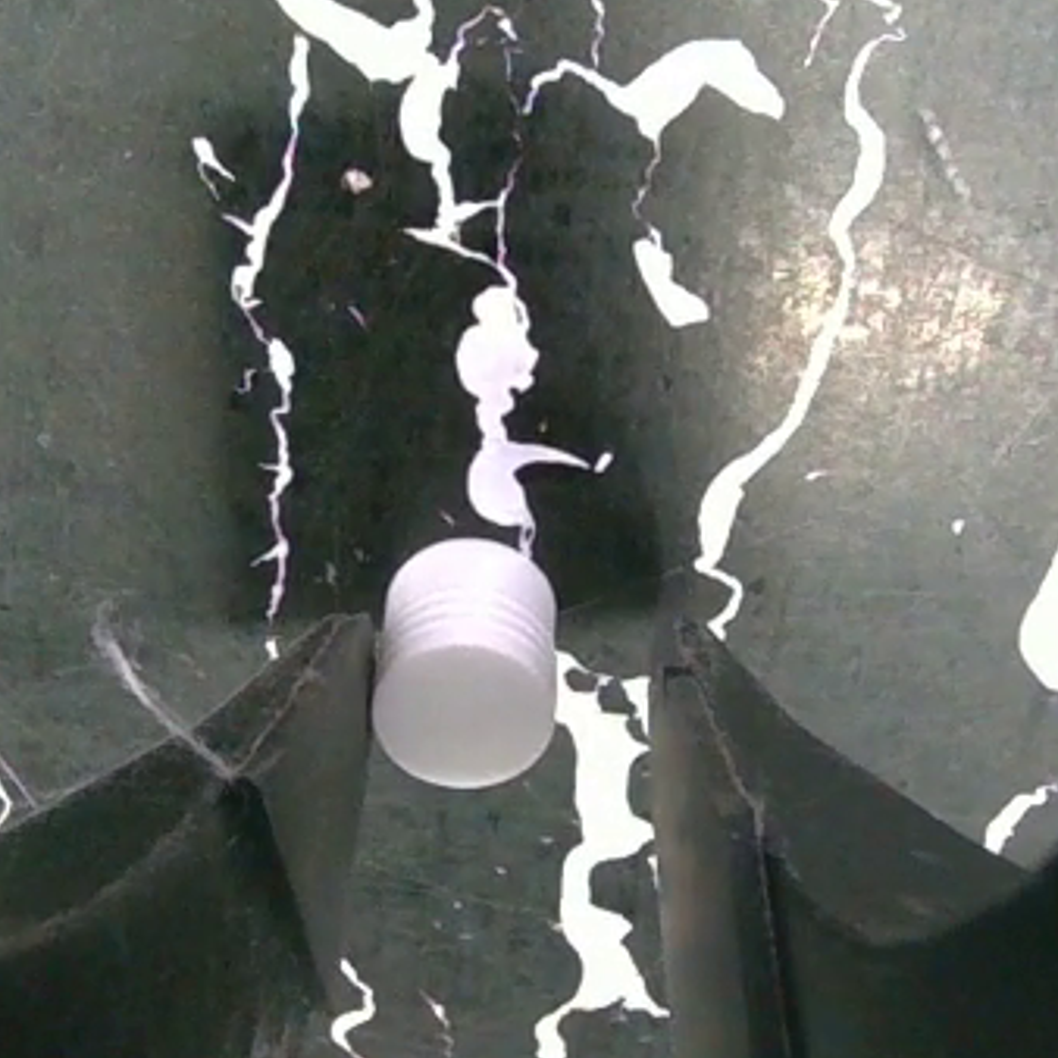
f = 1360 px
Operator: Would a 0.7 centimeters slot accommodate the small white cap widthwise?
A. Yes B. No
Robot: B
Operator: What length does the small white cap have?
A. 3.9 centimeters B. 2.8 centimeters
Robot: B
